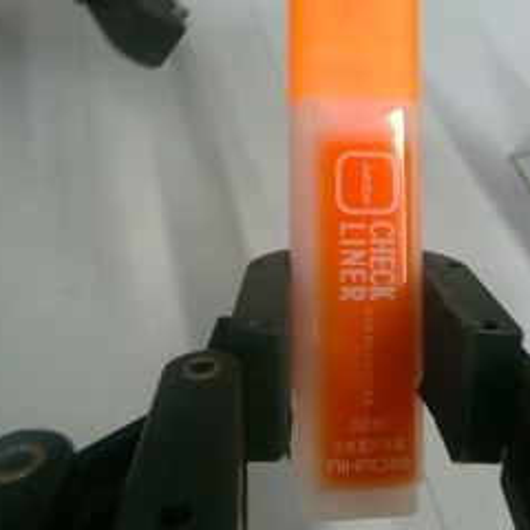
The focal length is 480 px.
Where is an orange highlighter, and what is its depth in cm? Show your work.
Pixel: (352, 38)
Edges: (292, 259), (420, 259)
Apparent span = 420 - 292 = 128 px
True span ≈ 2.3 cm
Depth = focal length * true span / apparent span = 480 * 2.3 / 128 = 8.6 cm
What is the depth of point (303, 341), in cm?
8.2
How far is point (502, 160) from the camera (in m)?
0.237
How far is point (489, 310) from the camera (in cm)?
7.7
